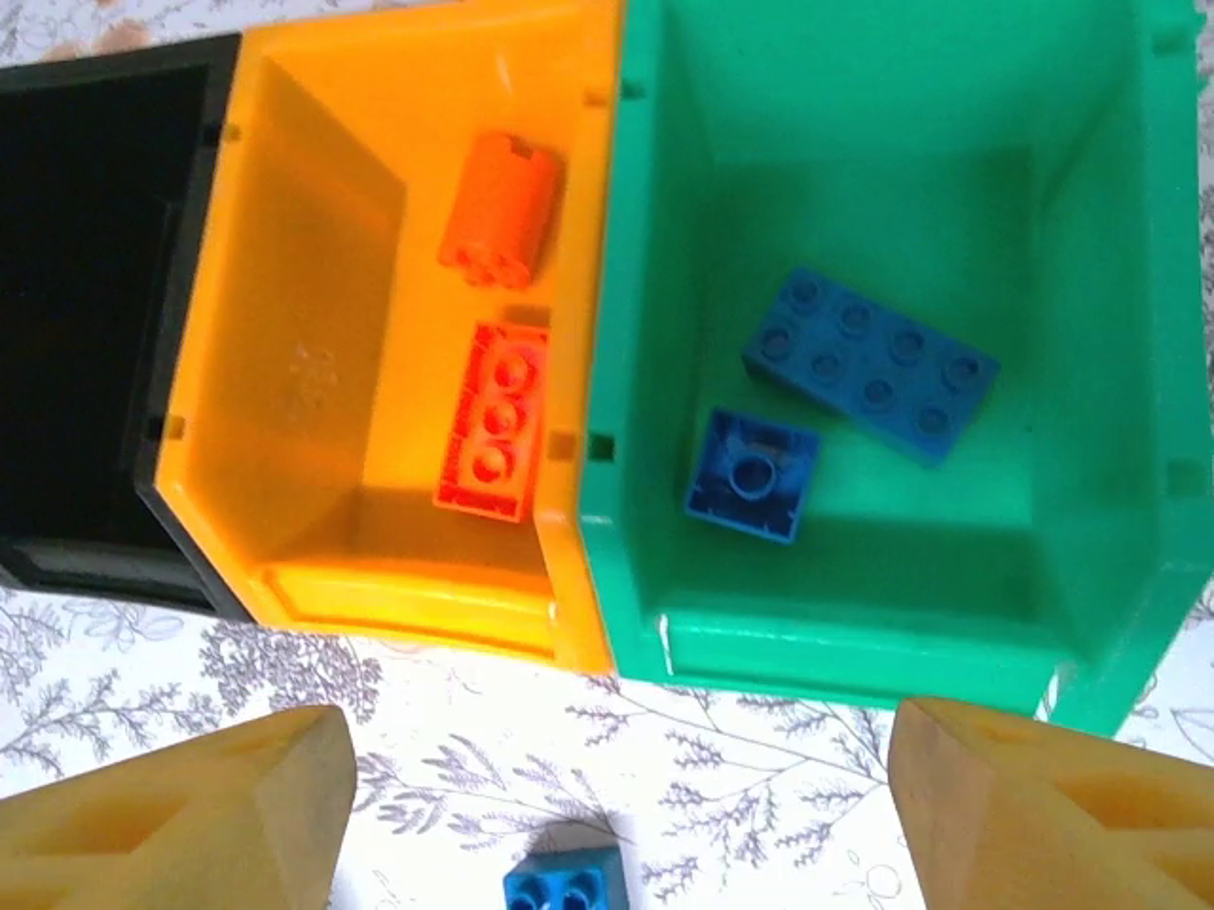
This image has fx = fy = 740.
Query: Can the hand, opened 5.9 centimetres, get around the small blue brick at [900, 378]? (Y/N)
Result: Y
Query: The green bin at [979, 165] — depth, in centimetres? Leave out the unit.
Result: 23
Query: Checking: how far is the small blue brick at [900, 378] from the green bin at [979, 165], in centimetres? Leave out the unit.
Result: 8
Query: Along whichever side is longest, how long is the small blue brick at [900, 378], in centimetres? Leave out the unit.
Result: 6
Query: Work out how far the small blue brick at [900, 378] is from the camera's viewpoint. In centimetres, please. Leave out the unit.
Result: 20
